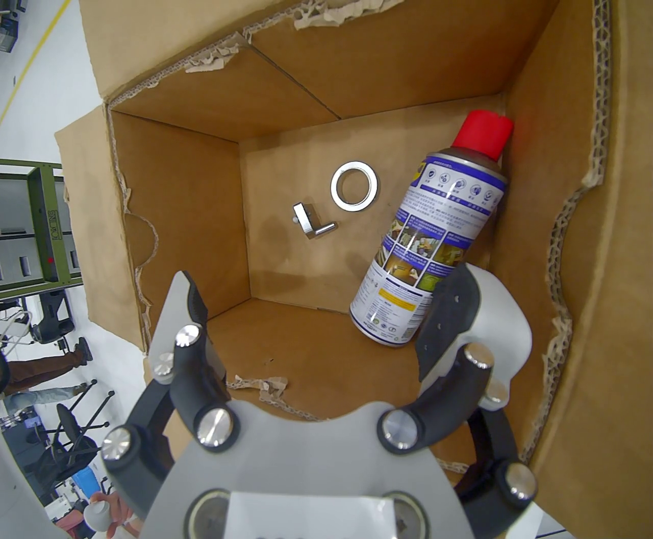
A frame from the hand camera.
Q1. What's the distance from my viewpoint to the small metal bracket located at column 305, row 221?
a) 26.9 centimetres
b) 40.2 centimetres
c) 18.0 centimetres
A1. a)

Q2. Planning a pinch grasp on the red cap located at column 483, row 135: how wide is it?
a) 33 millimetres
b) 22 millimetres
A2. a)

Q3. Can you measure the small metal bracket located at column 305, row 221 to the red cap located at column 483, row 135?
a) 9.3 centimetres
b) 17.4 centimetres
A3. b)

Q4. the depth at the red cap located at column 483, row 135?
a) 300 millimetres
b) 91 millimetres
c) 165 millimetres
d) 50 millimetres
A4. c)

